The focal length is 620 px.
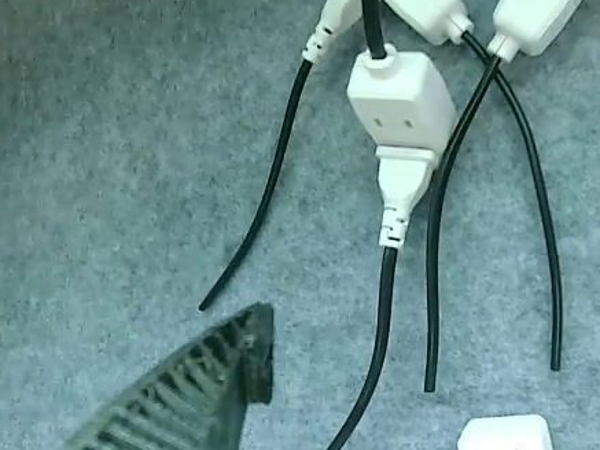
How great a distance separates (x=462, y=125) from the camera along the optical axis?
22.9 centimetres

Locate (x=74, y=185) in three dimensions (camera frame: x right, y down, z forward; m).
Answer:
(-0.125, -0.022, 0.350)

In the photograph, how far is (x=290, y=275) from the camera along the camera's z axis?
11.05 inches

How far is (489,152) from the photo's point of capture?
0.238 meters

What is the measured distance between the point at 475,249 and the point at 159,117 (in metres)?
0.175

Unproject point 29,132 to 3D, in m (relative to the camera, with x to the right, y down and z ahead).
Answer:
(-0.159, -0.055, 0.370)

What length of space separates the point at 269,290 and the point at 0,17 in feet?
0.828

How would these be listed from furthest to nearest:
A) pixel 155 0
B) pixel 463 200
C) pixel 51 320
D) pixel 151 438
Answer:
pixel 51 320
pixel 155 0
pixel 463 200
pixel 151 438

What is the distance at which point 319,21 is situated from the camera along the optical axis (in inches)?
9.95

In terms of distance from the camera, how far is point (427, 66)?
0.206 meters

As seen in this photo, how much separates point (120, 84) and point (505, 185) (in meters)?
0.212

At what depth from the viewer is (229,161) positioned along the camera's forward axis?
29.9 centimetres

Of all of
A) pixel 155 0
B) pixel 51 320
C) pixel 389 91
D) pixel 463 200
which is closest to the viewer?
pixel 389 91

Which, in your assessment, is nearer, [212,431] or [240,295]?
[212,431]

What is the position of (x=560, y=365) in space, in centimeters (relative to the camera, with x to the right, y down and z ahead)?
(9.4, 5.1, 22.2)

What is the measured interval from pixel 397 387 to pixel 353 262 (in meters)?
0.054

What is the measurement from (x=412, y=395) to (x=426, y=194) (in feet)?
0.269

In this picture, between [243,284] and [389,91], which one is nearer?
[389,91]

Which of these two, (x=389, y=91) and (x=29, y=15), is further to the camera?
(x=29, y=15)

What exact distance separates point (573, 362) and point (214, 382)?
16.5 centimetres

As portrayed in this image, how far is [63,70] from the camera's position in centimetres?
35.7

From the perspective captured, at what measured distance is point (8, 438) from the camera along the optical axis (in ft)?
1.216

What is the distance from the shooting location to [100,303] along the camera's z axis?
1.109 ft
